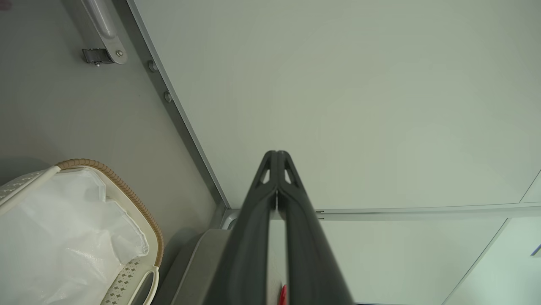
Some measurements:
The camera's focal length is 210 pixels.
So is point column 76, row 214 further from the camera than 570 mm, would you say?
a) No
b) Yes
a) No
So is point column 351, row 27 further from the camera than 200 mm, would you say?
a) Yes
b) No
a) Yes
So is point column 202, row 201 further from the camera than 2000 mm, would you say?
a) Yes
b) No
b) No
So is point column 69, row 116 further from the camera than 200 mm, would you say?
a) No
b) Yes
b) Yes
